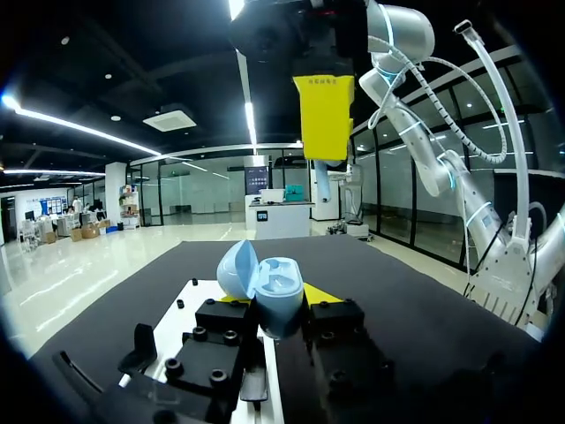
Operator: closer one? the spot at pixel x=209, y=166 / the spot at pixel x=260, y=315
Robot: the spot at pixel x=260, y=315
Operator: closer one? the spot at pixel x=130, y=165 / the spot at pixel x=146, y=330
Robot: the spot at pixel x=146, y=330
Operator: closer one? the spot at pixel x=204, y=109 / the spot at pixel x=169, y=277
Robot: the spot at pixel x=169, y=277
